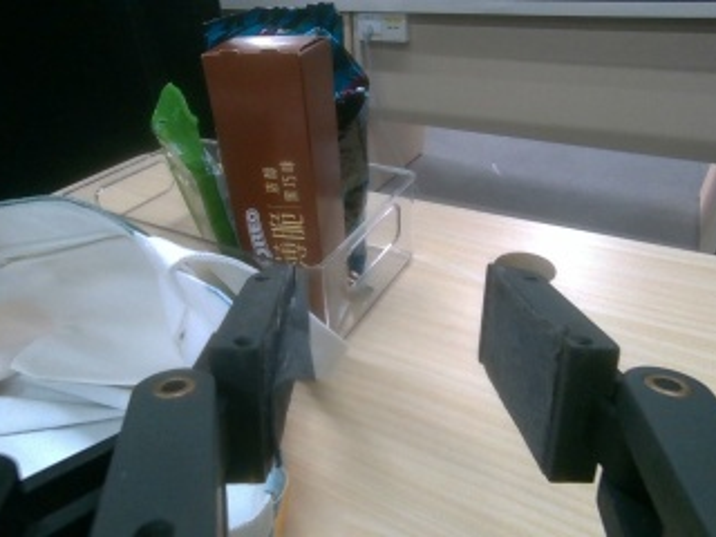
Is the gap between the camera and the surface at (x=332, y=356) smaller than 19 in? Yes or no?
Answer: Yes
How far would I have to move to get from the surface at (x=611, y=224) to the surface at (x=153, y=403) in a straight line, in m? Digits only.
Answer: 1.92
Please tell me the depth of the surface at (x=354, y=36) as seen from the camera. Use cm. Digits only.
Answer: 163
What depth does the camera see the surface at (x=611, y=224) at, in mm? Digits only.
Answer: 1739
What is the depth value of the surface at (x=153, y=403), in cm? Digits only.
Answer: 6
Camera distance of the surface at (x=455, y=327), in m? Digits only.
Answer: 0.35
